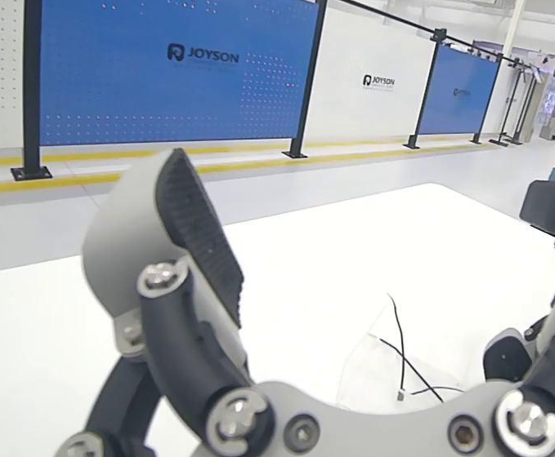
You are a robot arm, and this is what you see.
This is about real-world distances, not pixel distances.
From the spot at pixel (334, 87), how far is the spot at pixel (12, 6)? 1.8 meters
Give me the range from the camera to the spot at pixel (0, 440). 0.3 meters
which one is more distant the spot at pixel (24, 18) or the spot at pixel (430, 86) The spot at pixel (430, 86)
Identify the one closer to the camera: the spot at pixel (334, 87) or the spot at pixel (56, 220). The spot at pixel (56, 220)
what depth is the spot at pixel (12, 6) at 1.6 meters
What's the straight distance from the spot at pixel (0, 440) over to the spot at pixel (24, 18)? 1.8 meters
